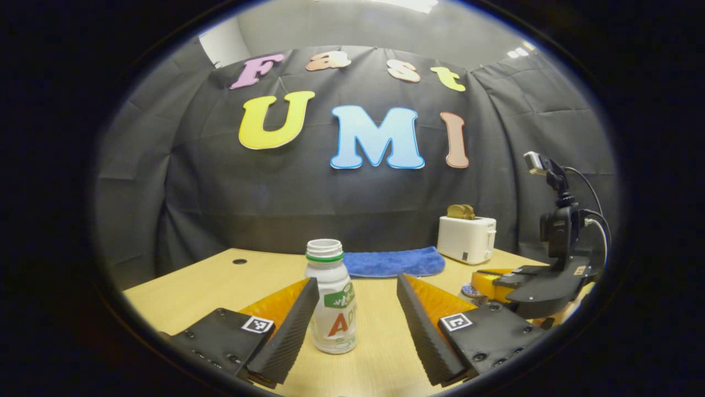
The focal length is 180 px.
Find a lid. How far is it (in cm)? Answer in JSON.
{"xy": [324, 248], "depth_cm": 16.7}
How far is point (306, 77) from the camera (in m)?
0.643
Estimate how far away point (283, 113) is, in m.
0.636
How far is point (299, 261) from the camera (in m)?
0.592
